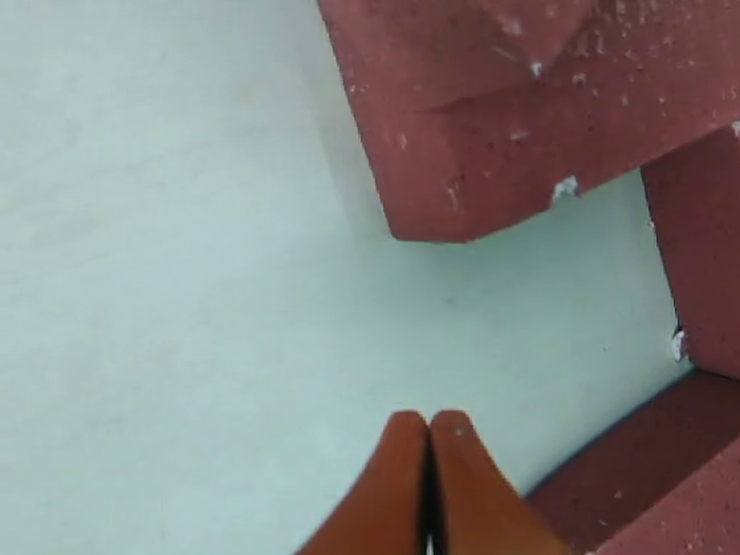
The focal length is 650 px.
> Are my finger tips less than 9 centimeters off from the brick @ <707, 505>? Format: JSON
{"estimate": false}
